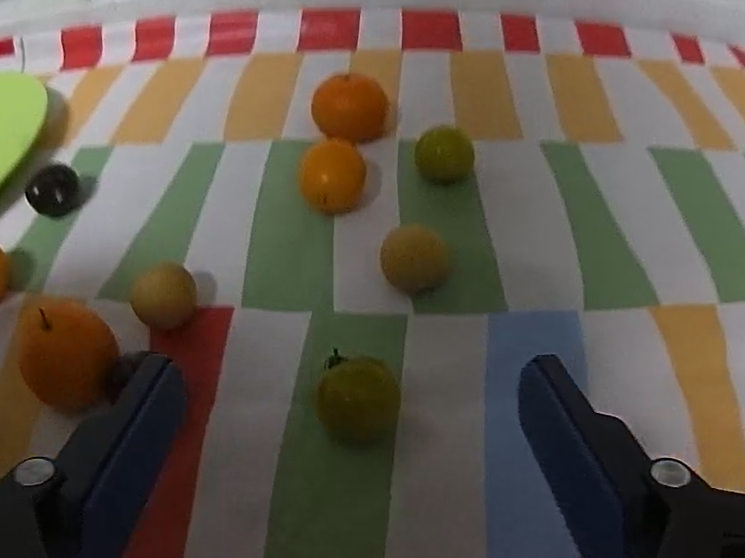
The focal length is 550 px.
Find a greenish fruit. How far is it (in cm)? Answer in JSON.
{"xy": [356, 397], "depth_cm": 16.7}
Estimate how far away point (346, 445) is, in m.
0.17
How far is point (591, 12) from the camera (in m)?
0.38
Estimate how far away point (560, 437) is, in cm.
8.8
